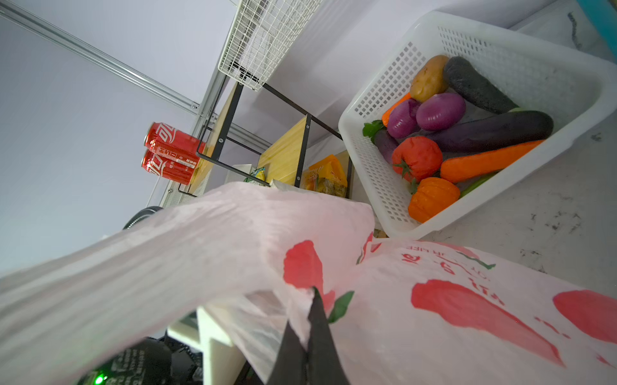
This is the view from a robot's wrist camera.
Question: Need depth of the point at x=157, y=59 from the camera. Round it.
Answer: The z-distance from the camera to the point at x=157, y=59 is 65 centimetres.

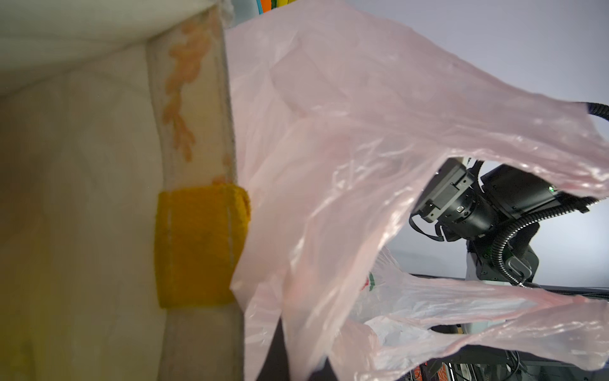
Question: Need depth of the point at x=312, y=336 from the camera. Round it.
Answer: The z-distance from the camera to the point at x=312, y=336 is 7 centimetres.

